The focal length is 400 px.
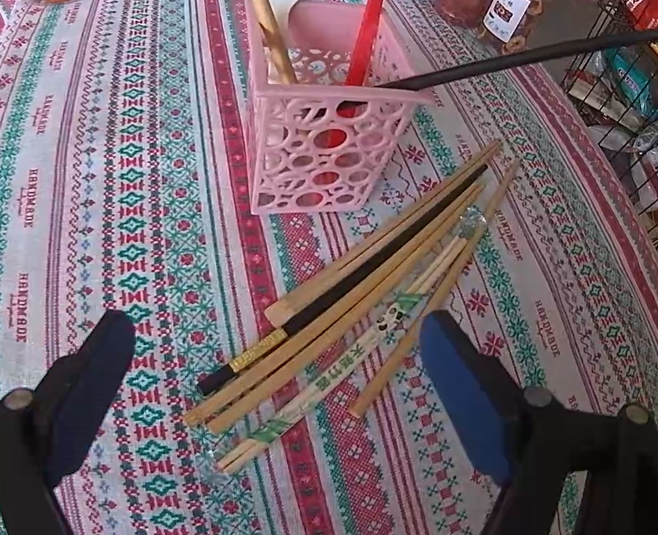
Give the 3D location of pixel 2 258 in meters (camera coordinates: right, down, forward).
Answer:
(-0.184, 0.002, 0.174)

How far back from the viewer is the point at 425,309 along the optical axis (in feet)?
0.72

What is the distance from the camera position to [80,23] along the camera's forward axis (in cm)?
25.3

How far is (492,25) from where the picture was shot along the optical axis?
336 mm

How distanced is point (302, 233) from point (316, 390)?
8.9cm

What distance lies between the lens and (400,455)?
188 millimetres

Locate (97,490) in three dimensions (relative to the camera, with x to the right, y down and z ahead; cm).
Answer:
(-10.3, 11.2, 14.6)

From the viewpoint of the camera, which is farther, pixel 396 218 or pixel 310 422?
pixel 396 218

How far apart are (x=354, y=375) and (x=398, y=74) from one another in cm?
14.9

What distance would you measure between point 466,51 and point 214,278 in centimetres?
33.7

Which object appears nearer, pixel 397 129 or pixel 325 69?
pixel 397 129

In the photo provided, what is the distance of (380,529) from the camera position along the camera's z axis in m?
0.17

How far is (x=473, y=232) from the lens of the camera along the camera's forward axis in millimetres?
252

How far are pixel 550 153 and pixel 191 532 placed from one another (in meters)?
0.38

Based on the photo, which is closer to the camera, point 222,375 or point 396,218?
point 222,375

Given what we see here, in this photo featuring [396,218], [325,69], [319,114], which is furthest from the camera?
[396,218]

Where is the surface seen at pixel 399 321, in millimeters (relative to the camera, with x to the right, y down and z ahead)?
(39, 29, 214)

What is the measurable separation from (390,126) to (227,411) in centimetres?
15.0

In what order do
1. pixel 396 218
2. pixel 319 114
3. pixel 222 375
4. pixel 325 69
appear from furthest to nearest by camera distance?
pixel 396 218
pixel 325 69
pixel 222 375
pixel 319 114

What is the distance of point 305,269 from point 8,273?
17.1 cm

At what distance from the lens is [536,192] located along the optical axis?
11.31 inches

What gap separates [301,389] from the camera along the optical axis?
193 mm

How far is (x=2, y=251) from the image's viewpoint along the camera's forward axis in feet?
0.57
